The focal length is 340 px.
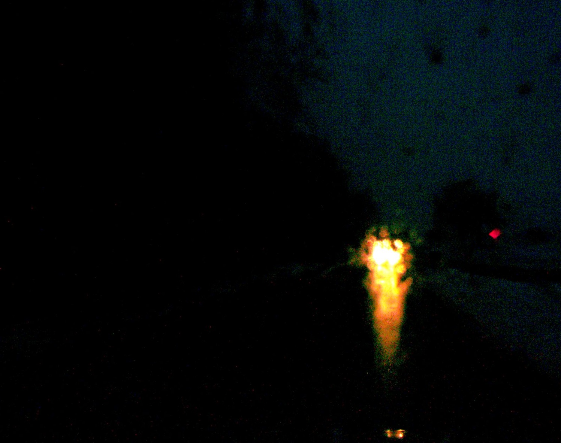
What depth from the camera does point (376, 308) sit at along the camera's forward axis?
9.30 m

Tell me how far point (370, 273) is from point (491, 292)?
1270 cm

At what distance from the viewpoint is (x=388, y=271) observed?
22.5 m

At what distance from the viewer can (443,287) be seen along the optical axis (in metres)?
11.4

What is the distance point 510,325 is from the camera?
5701mm

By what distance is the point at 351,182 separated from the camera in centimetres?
5212

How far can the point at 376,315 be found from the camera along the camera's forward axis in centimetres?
838

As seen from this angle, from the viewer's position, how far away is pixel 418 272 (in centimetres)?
1990

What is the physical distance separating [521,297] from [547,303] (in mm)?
1126

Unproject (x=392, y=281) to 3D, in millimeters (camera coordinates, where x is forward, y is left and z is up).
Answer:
(15743, -5621, -2885)

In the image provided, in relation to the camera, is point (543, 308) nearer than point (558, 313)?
No

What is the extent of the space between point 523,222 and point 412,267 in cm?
887

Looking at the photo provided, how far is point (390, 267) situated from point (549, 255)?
38.7 feet

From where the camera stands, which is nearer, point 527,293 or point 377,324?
point 377,324

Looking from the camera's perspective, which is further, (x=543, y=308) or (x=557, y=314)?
(x=543, y=308)

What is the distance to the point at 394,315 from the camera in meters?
8.12

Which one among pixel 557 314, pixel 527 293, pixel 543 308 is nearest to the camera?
pixel 557 314

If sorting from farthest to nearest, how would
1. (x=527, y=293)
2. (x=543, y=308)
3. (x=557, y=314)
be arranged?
1. (x=527, y=293)
2. (x=543, y=308)
3. (x=557, y=314)

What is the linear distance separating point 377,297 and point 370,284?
151 inches

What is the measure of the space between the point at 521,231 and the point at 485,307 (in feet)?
67.5

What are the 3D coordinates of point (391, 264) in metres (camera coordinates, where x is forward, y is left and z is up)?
(29.01, -10.15, -3.77)

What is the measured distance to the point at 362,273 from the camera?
69.2ft

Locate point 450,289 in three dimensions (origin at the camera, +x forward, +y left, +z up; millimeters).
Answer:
(10826, -5973, -2297)
